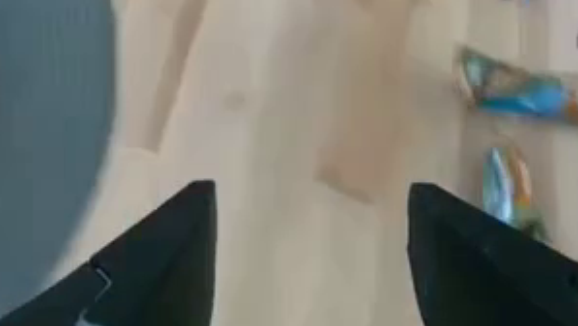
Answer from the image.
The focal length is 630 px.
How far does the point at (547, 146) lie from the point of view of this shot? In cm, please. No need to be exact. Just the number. 43
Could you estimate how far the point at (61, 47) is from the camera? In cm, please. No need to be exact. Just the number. 32
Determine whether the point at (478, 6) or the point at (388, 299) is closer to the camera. point at (388, 299)
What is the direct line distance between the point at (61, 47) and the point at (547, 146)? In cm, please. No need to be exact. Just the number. 31
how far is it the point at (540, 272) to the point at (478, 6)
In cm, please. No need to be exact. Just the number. 41
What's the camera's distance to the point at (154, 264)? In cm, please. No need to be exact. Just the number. 7
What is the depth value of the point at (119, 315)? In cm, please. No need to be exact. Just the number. 6
